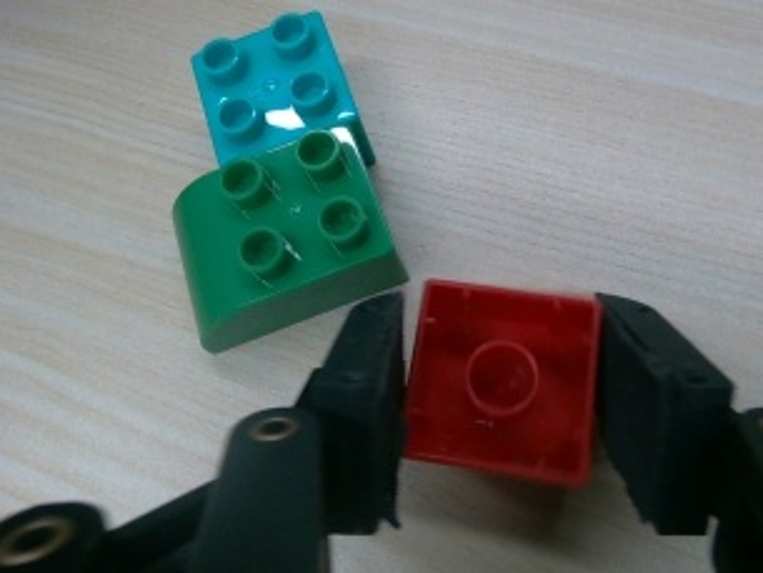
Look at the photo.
If the robot pushed the blue brick at (271, 78) sideways toward the red square plastic building brick at (501, 379), would it push to the right or left, as seen by the camera? -> Right
To put a marker next to the blue brick at (271, 78) on the side farthest from the red square plastic building brick at (501, 379), should it go on the left or right of the blue brick at (271, 78) in the photo? -> Left
